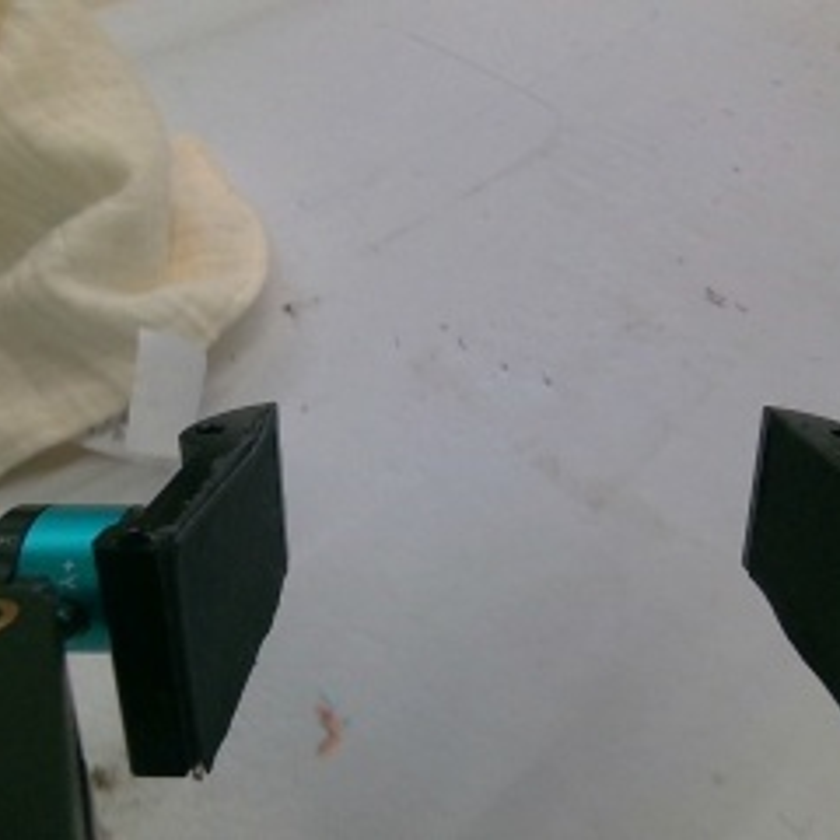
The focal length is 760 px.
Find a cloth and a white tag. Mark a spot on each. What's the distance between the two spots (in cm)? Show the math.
Cloth: at (40, 229), depth ≈ 21.5 cm
White tag: at (138, 435), depth ≈ 19.8 cm
Gap in the image plane ≈ 6.8 cm
Depth gap = 21.5 - 19.8 = 1.7 cm
Straight-line distance = √(gap in the image plane² + depth gap²) = √(6.8² + 1.7²) = 7.0 cm
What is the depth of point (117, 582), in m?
0.069
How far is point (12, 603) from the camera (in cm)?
6.7
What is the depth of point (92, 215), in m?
0.203
